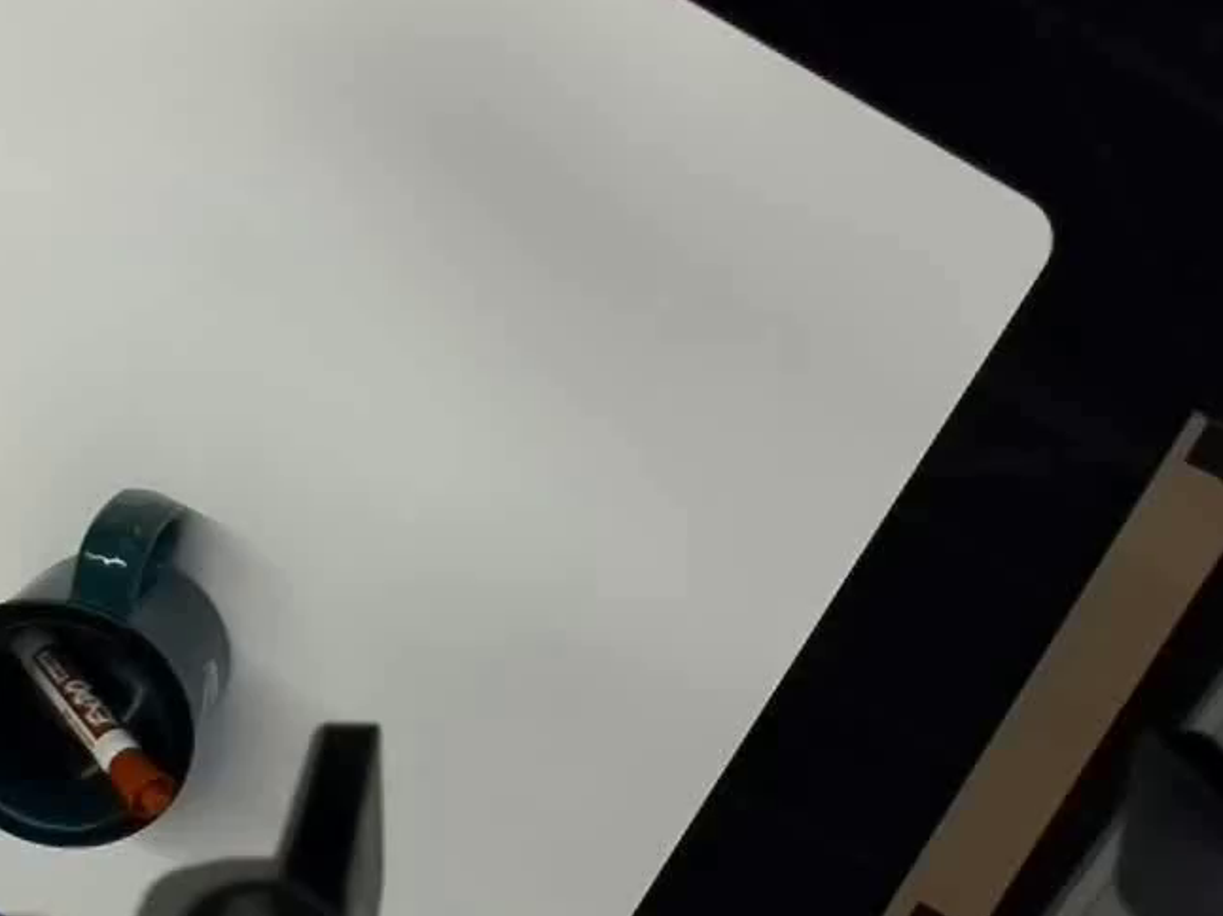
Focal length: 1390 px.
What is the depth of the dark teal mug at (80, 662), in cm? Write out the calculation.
Actual size ≈ 9.3 cm
Endpoints: (21, 592), (179, 780)
Size in pixels = sqrt((179 - 21)^2 + (780 - 592)^2) = 246 px
Depth = focal length * actual size / size in pixels = 1390 * 9.3 / 246 = 52.5 cm
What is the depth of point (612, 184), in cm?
54.8
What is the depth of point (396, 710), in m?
0.623
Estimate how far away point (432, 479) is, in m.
0.589
